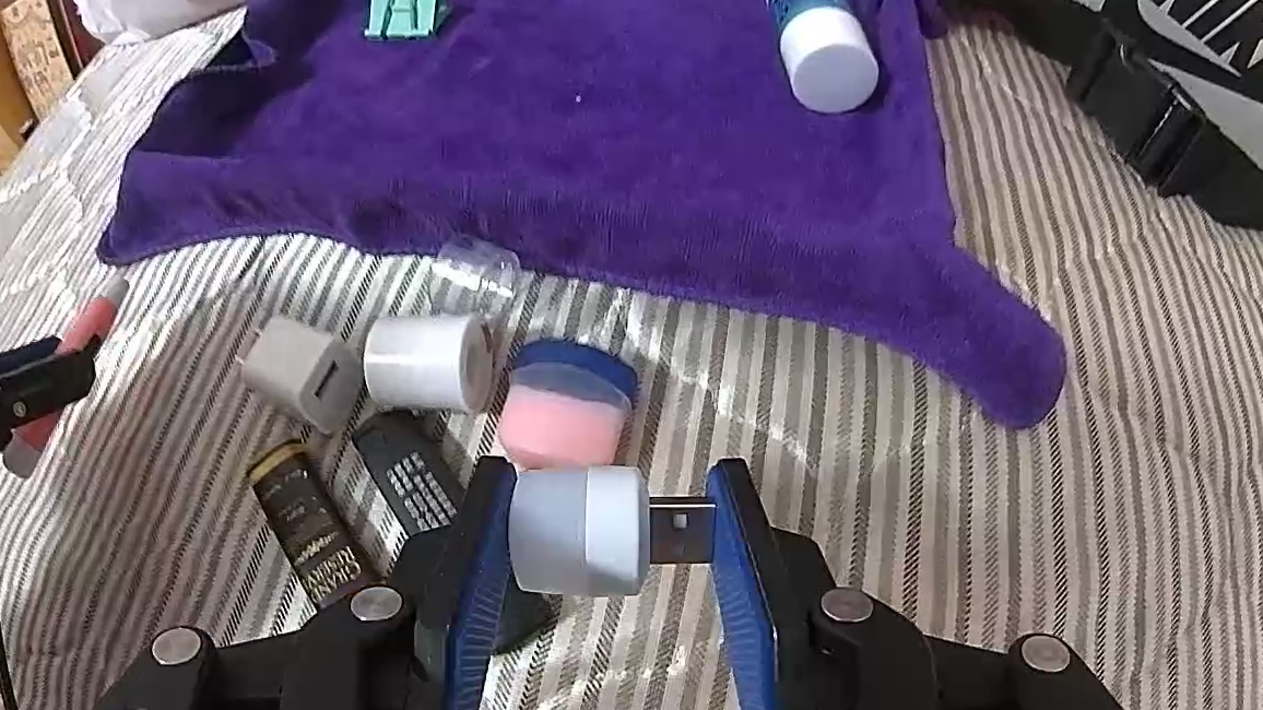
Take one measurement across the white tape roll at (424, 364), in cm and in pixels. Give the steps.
Real size ≈ 2.6 cm
Edge pixels: (428, 317), (428, 409)
Size in pixels = 409 - 317 = 92 px
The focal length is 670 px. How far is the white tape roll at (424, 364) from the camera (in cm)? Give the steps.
Depth = focal length * real size / size in pixels = 670 * 2.6 / 92 = 18.9 cm
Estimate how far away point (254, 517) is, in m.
0.187
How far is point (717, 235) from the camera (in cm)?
19.0
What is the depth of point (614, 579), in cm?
10.1
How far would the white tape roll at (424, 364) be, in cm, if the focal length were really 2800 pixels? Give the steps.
Depth = focal length * real size / size in pixels = 2800 * 2.6 / 92 = 79.1 cm
